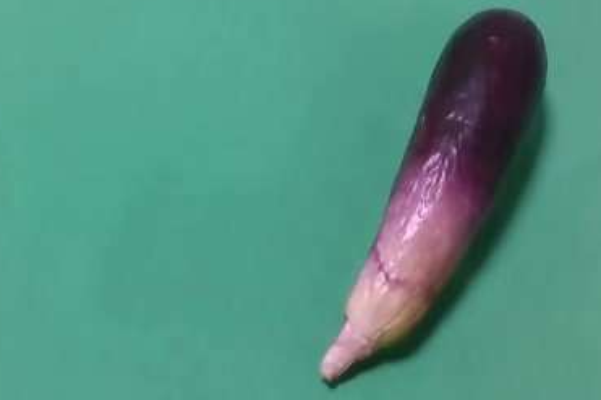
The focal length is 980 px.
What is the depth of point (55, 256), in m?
0.369
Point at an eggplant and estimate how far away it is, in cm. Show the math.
Location: (483, 94)
Opposite edges: (393, 184), (481, 222)
Size in pixels = √((481 - 393)² + (222 - 184)²) = 96 px
Actual size ≈ 3.4 cm
Depth = focal length × actual size / size in pixels = 980 × 3.4 / 96 = 34.7 cm
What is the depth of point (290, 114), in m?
0.408
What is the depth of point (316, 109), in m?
0.410
